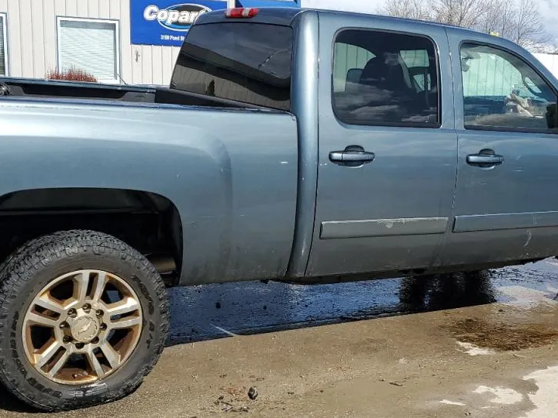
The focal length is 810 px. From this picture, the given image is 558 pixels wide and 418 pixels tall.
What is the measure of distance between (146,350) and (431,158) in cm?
192

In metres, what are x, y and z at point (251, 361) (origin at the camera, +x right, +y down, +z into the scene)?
(-0.16, 0.88, 4.62)

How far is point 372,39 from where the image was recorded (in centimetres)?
456

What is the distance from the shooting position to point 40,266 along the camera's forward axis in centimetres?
357

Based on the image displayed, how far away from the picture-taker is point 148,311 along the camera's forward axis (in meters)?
3.84

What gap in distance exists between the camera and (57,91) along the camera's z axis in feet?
18.7

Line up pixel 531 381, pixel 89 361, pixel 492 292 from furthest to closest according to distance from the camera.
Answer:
pixel 492 292 > pixel 531 381 > pixel 89 361

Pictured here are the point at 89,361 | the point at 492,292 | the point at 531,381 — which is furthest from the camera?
the point at 492,292

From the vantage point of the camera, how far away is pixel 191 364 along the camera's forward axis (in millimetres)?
4523

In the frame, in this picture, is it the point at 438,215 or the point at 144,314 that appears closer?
the point at 144,314

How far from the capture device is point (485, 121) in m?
4.90

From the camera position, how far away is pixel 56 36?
14.4 meters

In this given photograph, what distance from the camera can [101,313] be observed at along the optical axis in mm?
3748

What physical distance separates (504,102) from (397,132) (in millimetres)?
970

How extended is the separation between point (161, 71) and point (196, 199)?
1216 centimetres

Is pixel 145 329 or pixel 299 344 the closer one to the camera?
pixel 145 329

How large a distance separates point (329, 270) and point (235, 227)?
2.31ft

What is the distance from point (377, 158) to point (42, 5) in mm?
11304

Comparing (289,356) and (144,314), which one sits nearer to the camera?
(144,314)

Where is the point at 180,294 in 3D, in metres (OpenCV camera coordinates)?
(-0.74, 0.65, 6.06)

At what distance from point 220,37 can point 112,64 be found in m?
10.6

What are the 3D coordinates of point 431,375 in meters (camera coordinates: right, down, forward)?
(0.85, 0.93, 4.49)

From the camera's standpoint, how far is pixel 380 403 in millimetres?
4063
